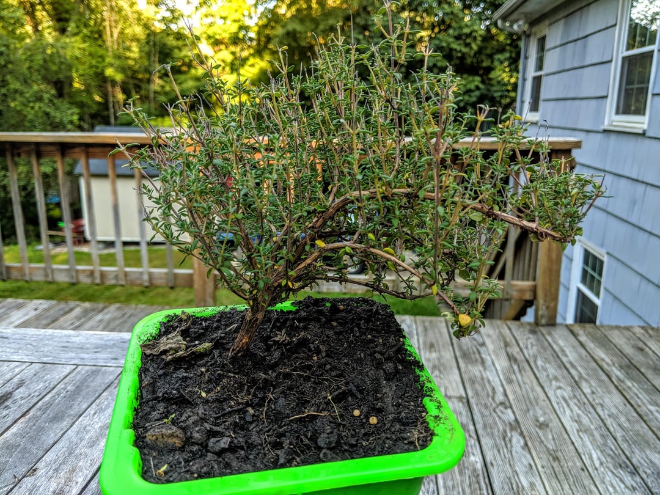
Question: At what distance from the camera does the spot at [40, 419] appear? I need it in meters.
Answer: 2.764 m

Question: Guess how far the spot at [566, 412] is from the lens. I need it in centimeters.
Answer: 314.2 cm

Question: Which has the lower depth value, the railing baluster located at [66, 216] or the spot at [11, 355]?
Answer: the spot at [11, 355]

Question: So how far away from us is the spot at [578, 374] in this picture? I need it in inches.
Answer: 137.5 in

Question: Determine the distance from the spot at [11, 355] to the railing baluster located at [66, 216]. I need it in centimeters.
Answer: 122.0 cm

